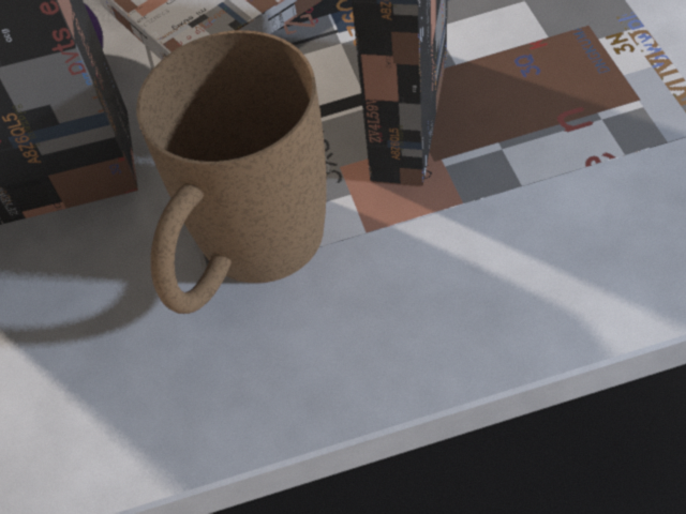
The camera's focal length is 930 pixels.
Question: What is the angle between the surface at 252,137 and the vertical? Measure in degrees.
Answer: 6

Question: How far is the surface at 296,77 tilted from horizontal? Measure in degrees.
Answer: 90

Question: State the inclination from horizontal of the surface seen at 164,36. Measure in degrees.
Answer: 1

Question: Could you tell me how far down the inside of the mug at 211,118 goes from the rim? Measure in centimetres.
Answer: 9.4

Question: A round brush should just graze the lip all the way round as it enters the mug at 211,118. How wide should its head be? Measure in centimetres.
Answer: 7.5

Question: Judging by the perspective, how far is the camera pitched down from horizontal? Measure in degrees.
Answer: 56

